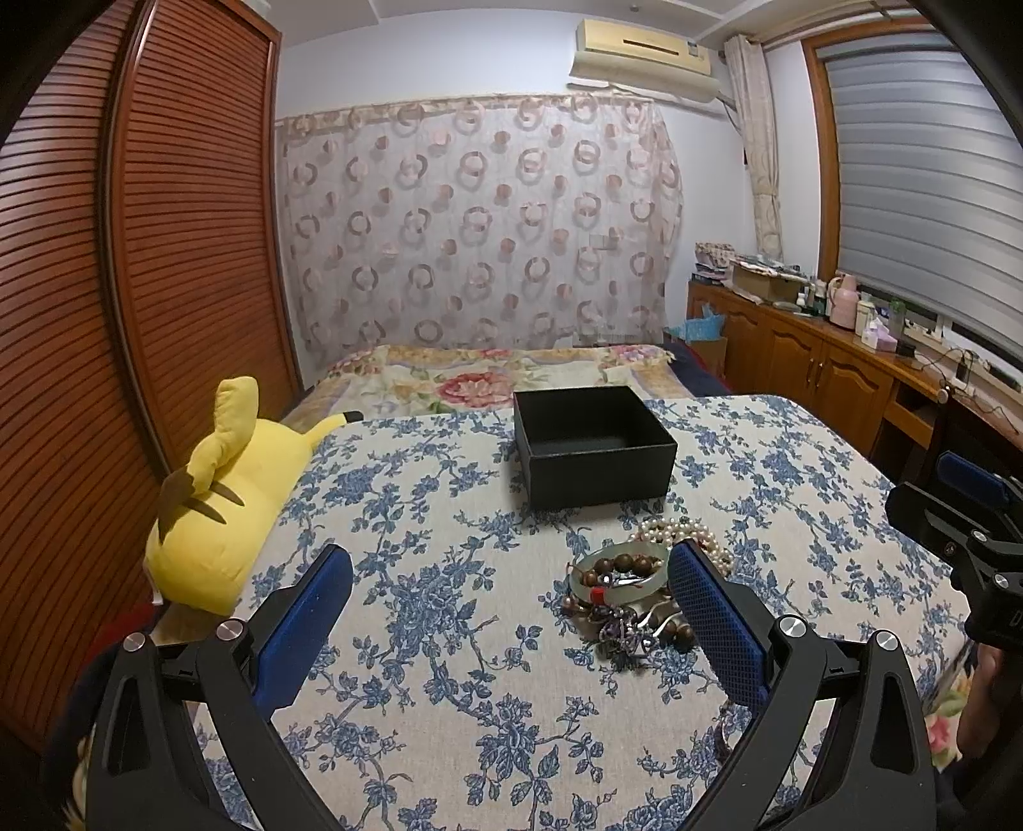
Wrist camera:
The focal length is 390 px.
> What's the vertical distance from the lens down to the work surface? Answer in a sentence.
It's 8.8 inches up.
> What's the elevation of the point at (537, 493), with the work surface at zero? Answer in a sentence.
It's 0.9 inches up.
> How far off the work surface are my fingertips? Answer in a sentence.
The tips are 5.1 inches up.
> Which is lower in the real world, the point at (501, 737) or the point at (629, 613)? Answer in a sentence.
The point at (501, 737) is lower.
